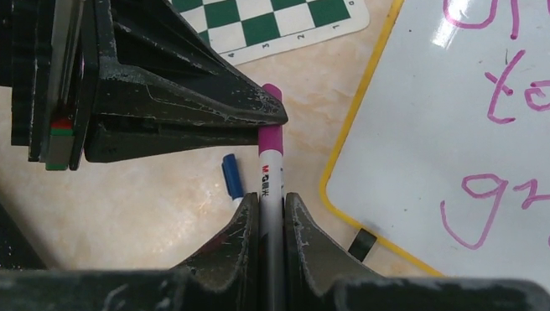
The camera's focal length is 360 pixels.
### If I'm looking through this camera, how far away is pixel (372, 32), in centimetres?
36.0

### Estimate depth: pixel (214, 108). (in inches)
5.5

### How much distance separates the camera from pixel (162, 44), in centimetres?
13.9

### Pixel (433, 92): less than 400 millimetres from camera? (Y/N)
Y.

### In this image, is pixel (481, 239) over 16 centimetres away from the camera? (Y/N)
Y.

